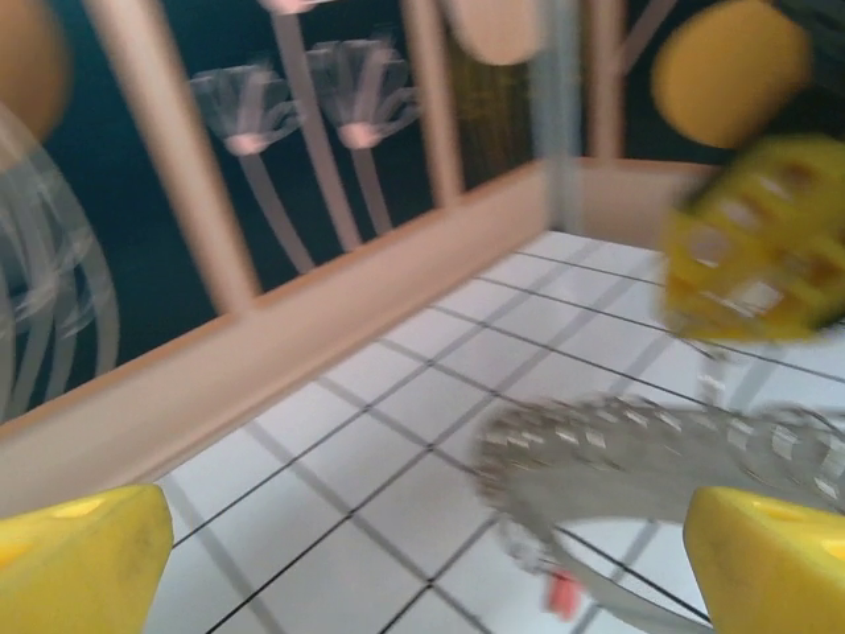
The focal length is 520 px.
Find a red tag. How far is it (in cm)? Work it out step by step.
Location: (564, 593)
Edges: (548, 594), (580, 599)
Size in pixels = √((580 − 548)² + (599 − 594)²) = 32 px
Real size ≈ 2.1 cm
Distance from the camera = focal length × real size ÷ size in pixels = 520 × 2.1 ÷ 32 = 34.1 cm
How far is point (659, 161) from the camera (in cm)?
79.9
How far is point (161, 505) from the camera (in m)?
0.093
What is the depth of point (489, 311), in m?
0.711
